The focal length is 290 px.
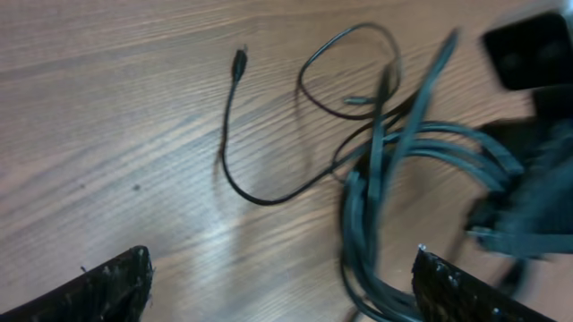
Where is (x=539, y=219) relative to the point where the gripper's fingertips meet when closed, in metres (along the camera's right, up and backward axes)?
(0.115, 0.007, -0.035)

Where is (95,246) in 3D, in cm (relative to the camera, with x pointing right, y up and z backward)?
(-17.1, -7.6, -25.6)

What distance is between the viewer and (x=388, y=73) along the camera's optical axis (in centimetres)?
42.3

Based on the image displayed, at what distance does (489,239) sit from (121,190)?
28.7 cm

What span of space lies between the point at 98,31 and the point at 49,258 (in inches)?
8.89

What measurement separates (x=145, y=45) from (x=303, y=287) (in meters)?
0.313

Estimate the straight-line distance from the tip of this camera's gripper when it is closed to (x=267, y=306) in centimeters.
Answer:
22.8

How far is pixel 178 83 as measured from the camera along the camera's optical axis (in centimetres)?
31.6

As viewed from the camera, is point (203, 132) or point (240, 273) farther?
point (203, 132)

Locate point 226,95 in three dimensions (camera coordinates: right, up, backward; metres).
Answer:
(-0.069, 0.076, -0.332)

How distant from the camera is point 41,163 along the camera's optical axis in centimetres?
25.8

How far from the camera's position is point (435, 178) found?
0.406 meters

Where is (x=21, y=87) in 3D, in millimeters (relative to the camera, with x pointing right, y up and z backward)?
(-246, 69, -267)

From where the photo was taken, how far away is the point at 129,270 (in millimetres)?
80

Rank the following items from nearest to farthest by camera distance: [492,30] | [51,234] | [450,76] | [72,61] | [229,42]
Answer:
[492,30]
[51,234]
[72,61]
[229,42]
[450,76]

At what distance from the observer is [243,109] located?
13.16 inches

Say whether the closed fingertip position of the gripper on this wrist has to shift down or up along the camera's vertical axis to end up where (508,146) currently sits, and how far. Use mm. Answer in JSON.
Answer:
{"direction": "up", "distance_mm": 42}

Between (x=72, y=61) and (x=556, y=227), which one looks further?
(x=72, y=61)

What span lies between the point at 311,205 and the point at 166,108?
190 mm

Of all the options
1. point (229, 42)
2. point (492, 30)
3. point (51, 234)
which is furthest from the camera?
point (229, 42)

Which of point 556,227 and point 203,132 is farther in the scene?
point 203,132

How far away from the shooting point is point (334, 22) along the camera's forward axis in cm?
41.2

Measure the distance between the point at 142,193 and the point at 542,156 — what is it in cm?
29.9

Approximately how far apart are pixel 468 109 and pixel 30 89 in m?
0.566

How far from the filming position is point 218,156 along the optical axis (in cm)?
31.2

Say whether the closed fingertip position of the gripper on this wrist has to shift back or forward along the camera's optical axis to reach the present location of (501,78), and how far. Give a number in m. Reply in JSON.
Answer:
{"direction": "forward", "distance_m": 0.074}

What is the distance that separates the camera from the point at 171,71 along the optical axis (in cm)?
31.7
